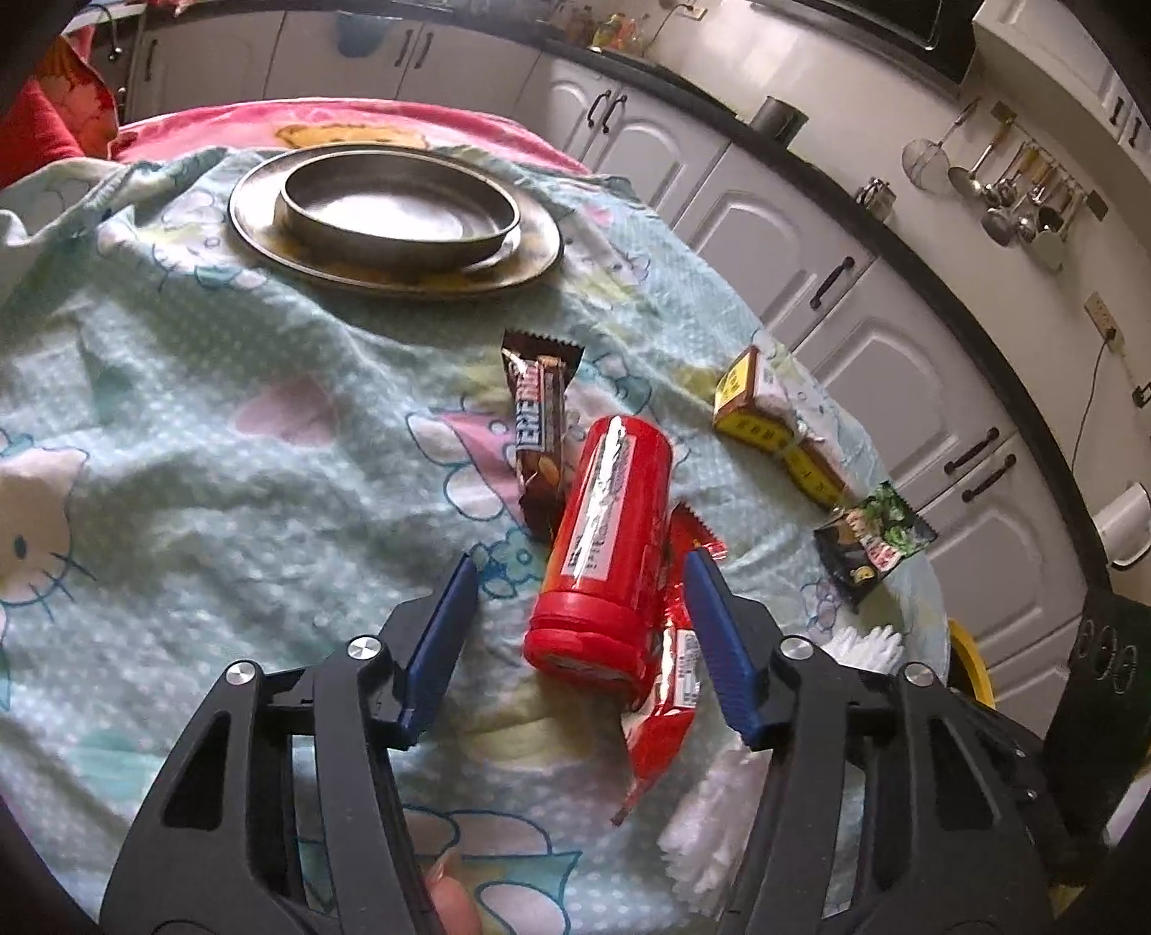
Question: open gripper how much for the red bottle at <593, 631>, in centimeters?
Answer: 3.2

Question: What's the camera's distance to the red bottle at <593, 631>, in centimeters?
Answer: 10.4

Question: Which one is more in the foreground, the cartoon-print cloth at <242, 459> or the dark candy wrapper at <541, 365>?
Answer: cartoon-print cloth

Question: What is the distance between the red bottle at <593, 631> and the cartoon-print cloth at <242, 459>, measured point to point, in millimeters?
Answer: 110

